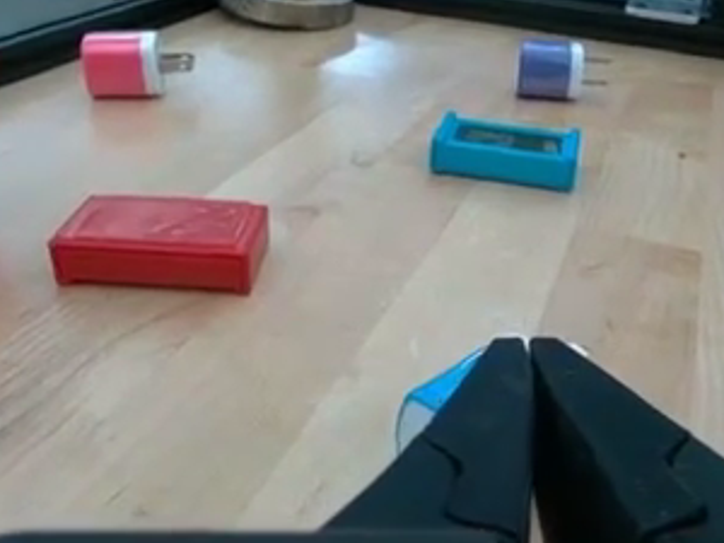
Looking through the camera, the teal rectangular block @ (505, 150) is about 32cm away.
Straight-line distance, the point at (184, 266) to the teal rectangular block @ (505, 150): 14cm.
The real-world distance between the point at (307, 457) and the point at (696, 170) is approximately 24cm.
In camera coordinates, the flat red rectangular block @ (160, 240) has a depth of 25cm.
Of the point at (553, 503) and the point at (645, 39), the one in front from the camera's view is the point at (553, 503).
How much farther the point at (184, 266) is than the point at (307, 457) from the camera: 5cm.
The range from the camera to the point at (15, 133) is 36cm.
As far as I can tell, the point at (148, 290) is 25cm from the camera.
